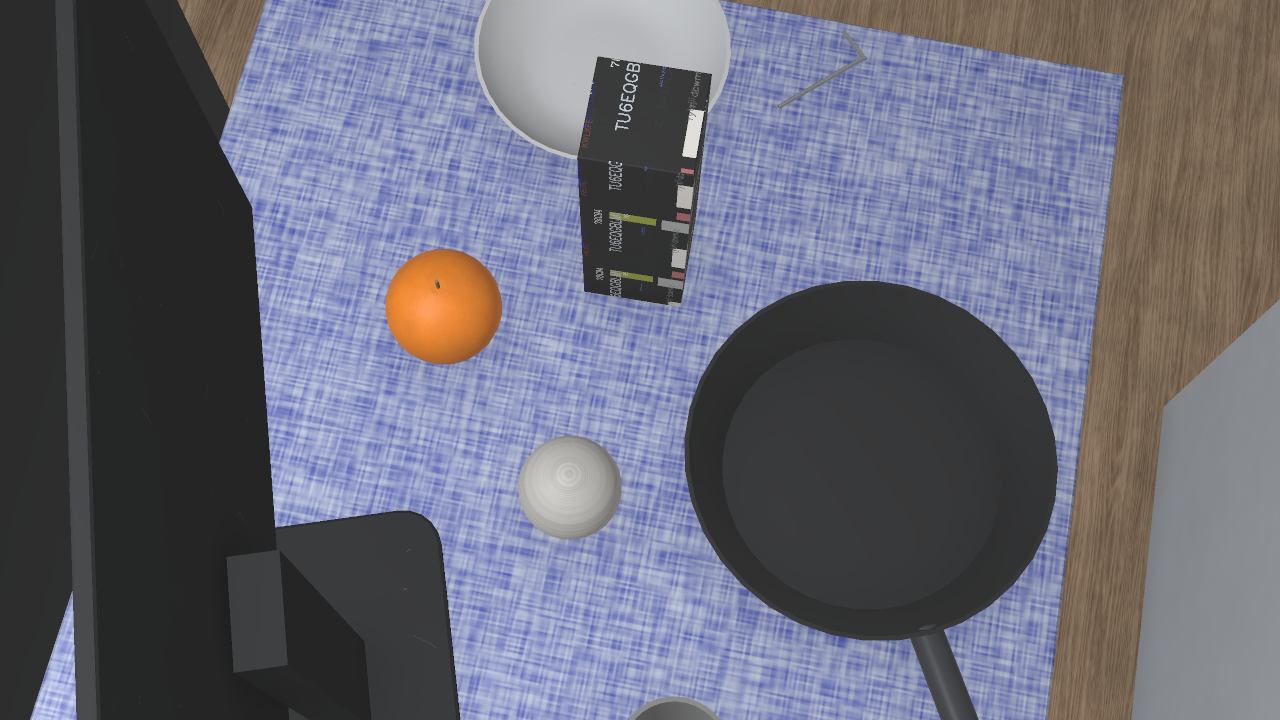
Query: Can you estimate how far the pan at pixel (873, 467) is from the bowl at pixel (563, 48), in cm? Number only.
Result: 38.0
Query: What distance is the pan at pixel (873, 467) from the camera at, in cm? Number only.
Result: 106.0
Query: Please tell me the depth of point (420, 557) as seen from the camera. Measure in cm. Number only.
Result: 103.0
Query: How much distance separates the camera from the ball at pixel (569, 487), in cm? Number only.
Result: 98.9
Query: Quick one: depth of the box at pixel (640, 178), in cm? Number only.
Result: 91.9
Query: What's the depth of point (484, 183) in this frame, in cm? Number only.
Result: 112.9
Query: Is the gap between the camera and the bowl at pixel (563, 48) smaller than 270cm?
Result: Yes.
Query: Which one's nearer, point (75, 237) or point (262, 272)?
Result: point (75, 237)
